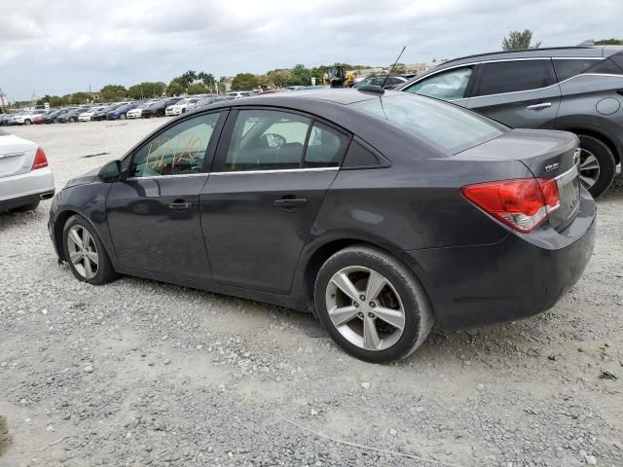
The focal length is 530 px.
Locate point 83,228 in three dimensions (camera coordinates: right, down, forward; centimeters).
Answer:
(-202, -5, 468)

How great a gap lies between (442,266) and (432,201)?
1.10ft

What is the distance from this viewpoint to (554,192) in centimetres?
277

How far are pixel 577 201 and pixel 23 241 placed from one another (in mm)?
6077

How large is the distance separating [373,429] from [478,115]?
7.93ft

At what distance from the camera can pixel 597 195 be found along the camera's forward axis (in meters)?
6.17

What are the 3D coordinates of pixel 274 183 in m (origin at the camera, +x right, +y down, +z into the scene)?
(-0.23, -0.31, 3.28)

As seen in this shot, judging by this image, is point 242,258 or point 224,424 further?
point 242,258

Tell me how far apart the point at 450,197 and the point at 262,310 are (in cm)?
187

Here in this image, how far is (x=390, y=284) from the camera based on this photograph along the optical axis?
2895 millimetres

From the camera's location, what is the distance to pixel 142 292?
4.52 m

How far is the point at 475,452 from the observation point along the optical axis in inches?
94.0

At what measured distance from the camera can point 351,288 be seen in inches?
120

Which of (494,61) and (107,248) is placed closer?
(107,248)

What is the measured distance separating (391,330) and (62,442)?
6.10 ft

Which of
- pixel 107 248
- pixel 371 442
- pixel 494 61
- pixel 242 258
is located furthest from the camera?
pixel 494 61

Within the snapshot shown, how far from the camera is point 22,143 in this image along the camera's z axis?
7.01 meters

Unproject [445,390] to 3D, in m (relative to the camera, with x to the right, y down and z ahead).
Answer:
(0.72, 0.85, 2.86)

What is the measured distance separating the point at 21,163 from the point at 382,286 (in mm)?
5907

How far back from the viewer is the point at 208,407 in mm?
2879

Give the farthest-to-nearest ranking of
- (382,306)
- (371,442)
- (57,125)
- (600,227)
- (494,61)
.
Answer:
(57,125), (494,61), (600,227), (382,306), (371,442)

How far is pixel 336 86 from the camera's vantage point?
445cm
